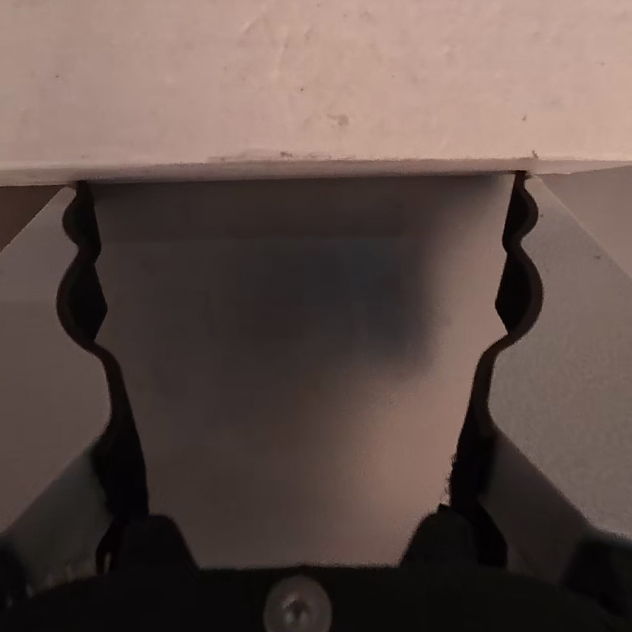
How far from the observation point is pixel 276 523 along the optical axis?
0.560 feet

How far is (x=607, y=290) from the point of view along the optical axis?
3.69 inches

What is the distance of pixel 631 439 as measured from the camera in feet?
0.242

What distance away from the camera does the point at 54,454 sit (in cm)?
7.1

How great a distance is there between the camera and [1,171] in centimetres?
9.6

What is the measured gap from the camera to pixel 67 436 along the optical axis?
0.073 m

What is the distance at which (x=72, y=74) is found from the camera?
0.299ft
